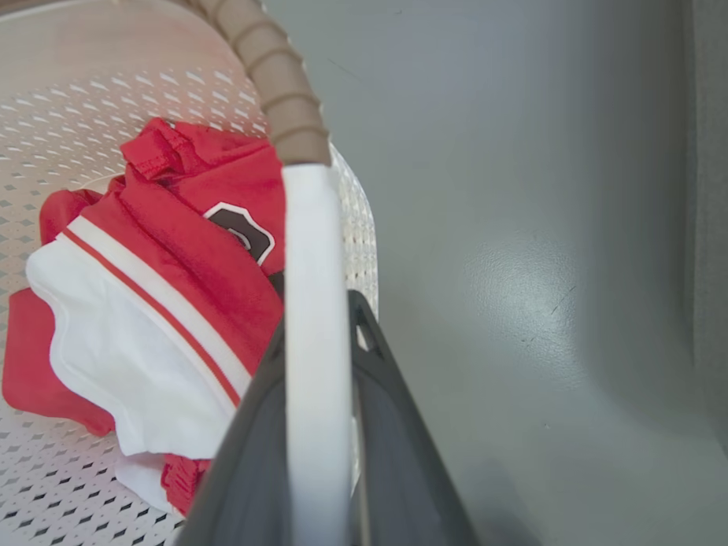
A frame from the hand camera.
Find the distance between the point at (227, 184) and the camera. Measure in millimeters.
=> Depth: 156 millimeters.
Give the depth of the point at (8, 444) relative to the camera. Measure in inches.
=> 6.9 inches, roughly.
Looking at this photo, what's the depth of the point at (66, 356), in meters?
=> It's 0.152 meters away.
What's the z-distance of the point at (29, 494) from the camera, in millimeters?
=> The depth is 164 millimeters.
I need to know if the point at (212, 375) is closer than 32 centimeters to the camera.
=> yep
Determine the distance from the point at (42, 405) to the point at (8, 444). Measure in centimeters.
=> About 3.4 centimeters apart.
